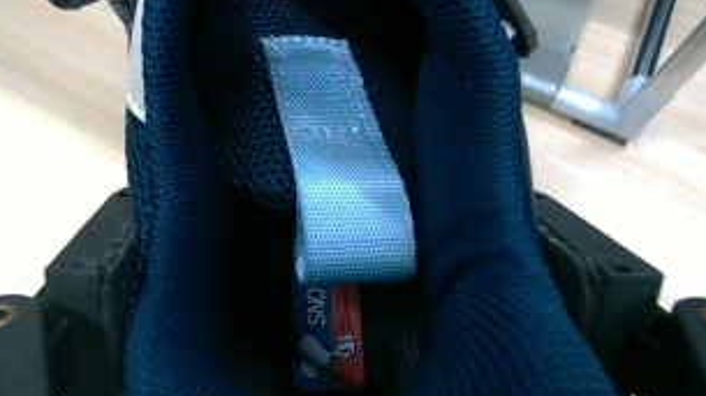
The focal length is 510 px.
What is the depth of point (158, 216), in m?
0.08
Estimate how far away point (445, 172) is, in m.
0.08
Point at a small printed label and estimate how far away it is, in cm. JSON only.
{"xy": [329, 371], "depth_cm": 8.1}
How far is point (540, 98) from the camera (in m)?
0.22
